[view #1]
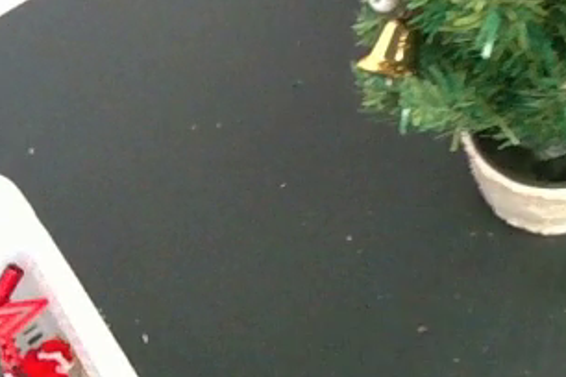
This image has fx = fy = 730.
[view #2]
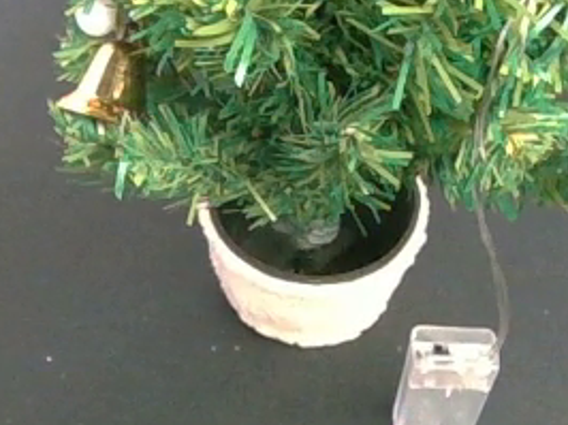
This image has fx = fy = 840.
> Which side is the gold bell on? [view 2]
left
